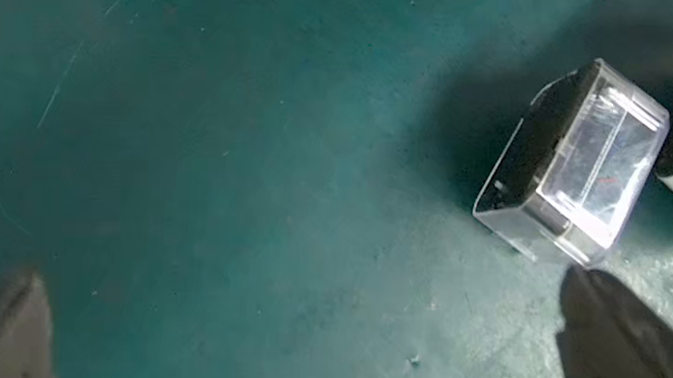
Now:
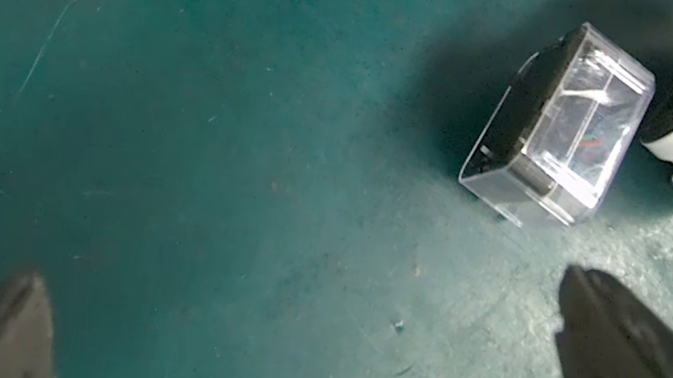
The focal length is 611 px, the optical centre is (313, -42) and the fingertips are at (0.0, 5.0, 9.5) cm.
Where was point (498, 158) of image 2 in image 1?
[512, 195]
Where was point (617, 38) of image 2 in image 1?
[631, 73]
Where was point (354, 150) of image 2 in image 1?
[368, 182]
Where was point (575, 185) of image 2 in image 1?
[590, 224]
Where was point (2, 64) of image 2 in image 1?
[19, 97]
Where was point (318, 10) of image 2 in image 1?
[331, 41]
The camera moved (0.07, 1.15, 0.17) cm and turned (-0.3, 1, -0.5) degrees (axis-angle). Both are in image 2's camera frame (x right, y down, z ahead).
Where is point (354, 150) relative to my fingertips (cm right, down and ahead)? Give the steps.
In image 1: (368, 182)
Lens distortion: small
With the camera's turn undone = (368, 182) rotated by (0.3, -1, 0.5) degrees = (355, 178)
Disparity in y = 178 - 150 = 28 px
Pixels from centre = 178 - (-42) = 220 px
Depth = (focal length × move down - pixels from centre × move ahead) / disparity = (611 × 1.15 - 220 × 0.17) / 28 = (702.65 - 37.4) / 28 = 665.25 / 28 = 23.8 cm
Right of the camera ≈ 1.6 cm
Down from the camera ≈ 7.0 cm
Offset = (right, down, depth) - fingertips = (1.6, 7.0, 23.8) - (0.0, 5.0, 9.5) = (1.6, 2.0, 14.3) cm
Would the fingertips close on that exact spot? no
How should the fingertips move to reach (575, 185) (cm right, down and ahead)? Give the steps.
In image 1: (590, 224)
Lens distortion: small
With the camera's turn undone = (590, 224) rotated by (0.3, -1, 0.5) degrees = (574, 221)
Disparity in y = 221 - 185 = 36 px
Pixels from centre = 221 - (-42) = 263 px
Depth = (focal length × move down - pixels from centre × move ahead) / disparity = (611 × 1.15 - 263 × 0.17) / 36 = (702.65 - 44.71) / 36 = 657.94 / 36 = 18.3 cm
Right of the camera ≈ 7.9 cm
Down from the camera ≈ 6.4 cm
Offset = (right, down, depth) - fingertips = (7.9, 6.4, 18.3) - (0.0, 5.0, 9.5) = (7.9, 1.4, 8.8) cm
Would the fingertips close on that exact spot? no
